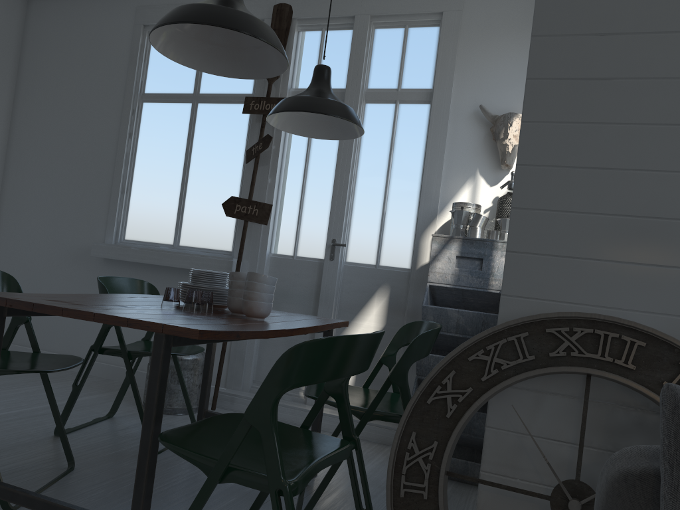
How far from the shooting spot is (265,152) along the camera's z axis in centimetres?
498

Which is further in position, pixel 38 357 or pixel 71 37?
pixel 71 37

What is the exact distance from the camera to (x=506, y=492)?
193cm

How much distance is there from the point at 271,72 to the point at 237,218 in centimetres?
195

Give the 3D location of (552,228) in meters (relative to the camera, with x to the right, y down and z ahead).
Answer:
(0.70, -0.12, 1.94)

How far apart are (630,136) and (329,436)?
1.45 m

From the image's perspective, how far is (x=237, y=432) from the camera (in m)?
1.66

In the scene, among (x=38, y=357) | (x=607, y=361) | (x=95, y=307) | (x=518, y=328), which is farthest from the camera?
(x=38, y=357)

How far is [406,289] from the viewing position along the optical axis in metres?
4.55

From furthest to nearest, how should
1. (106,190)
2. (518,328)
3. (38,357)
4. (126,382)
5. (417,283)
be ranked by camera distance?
(106,190)
(417,283)
(126,382)
(38,357)
(518,328)

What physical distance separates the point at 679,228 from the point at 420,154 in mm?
2913

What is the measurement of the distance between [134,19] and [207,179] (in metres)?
1.77

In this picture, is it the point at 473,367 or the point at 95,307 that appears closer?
the point at 473,367

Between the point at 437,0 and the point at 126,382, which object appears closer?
the point at 126,382

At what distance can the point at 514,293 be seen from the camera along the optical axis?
1970 mm

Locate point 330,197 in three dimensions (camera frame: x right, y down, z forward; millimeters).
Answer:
(-79, -559, 4834)

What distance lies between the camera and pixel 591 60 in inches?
76.3

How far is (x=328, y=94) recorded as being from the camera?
375cm

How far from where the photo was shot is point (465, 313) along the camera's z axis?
363 cm

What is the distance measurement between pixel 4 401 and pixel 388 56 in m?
3.88

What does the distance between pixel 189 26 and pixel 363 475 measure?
2210 mm

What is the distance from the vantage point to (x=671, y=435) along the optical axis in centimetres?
131

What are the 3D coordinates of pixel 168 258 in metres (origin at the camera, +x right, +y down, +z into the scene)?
(-1.48, -0.06, 5.07)
